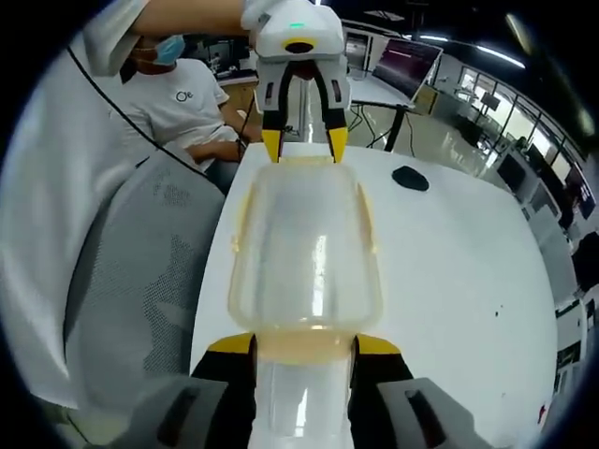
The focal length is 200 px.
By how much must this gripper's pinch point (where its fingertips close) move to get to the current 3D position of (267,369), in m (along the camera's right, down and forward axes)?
(-0.056, 0.120, 0.092)

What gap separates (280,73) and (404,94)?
20.42 inches

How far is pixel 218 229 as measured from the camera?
340 millimetres

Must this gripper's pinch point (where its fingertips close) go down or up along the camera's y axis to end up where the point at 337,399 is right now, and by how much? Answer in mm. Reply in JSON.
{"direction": "down", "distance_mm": 161}

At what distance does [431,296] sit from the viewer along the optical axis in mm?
278

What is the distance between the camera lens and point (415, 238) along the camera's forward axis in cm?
34.5

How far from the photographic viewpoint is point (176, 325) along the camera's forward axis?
0.805ft

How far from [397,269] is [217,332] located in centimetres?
30.3

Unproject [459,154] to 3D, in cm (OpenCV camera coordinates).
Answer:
(266.0, -141.5, 228.4)

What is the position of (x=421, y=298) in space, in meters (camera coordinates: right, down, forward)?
(0.205, 0.102, 0.278)

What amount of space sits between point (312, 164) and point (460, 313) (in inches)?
14.39

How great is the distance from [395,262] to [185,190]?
393 mm

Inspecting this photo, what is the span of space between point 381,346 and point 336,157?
0.19 m

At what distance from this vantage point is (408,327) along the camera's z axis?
25.2 centimetres

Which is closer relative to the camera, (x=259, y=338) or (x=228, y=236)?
(x=259, y=338)

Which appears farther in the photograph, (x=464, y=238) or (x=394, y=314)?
(x=464, y=238)

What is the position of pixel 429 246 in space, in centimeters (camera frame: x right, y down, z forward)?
(25.7, 1.5, 33.5)

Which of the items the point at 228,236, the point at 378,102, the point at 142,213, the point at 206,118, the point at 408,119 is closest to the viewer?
the point at 142,213

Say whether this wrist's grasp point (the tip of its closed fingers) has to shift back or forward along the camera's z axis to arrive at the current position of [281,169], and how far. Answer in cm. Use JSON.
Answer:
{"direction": "forward", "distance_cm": 8.2}

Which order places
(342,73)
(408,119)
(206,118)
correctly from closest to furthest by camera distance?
(342,73) → (206,118) → (408,119)

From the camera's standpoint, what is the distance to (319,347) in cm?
11.2

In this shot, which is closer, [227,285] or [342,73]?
[342,73]

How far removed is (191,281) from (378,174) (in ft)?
1.54

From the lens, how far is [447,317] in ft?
0.84

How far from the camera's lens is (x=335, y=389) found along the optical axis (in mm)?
206

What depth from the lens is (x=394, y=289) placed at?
287mm

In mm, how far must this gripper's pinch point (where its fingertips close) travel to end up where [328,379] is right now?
161
